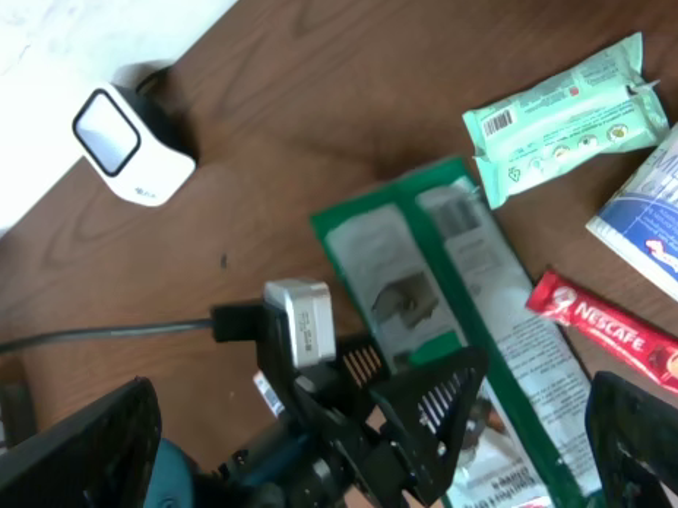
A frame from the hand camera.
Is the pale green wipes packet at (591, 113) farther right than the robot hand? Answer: yep
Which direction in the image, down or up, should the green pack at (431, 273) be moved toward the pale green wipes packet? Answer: up
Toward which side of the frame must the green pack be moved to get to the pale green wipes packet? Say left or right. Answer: right
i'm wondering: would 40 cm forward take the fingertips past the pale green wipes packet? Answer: yep
